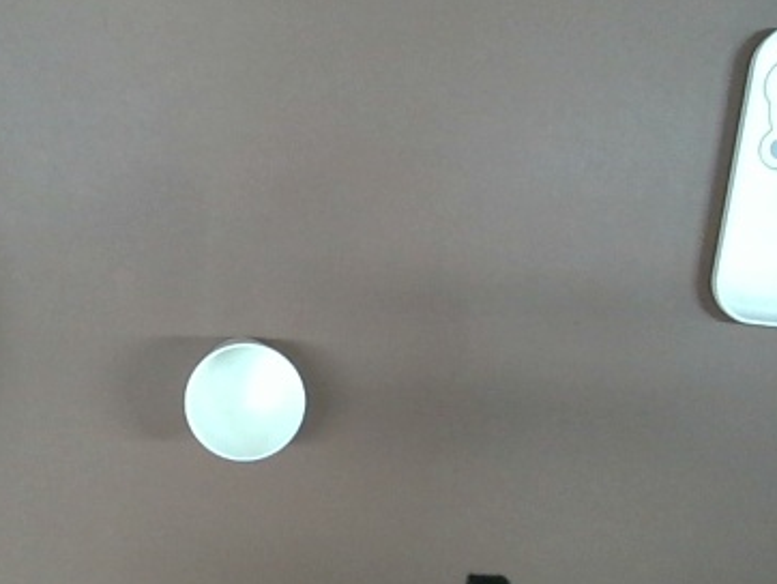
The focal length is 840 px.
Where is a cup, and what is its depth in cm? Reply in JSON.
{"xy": [245, 400], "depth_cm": 53.4}
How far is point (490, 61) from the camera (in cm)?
59.8
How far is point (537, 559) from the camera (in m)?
0.652
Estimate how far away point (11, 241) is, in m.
0.592
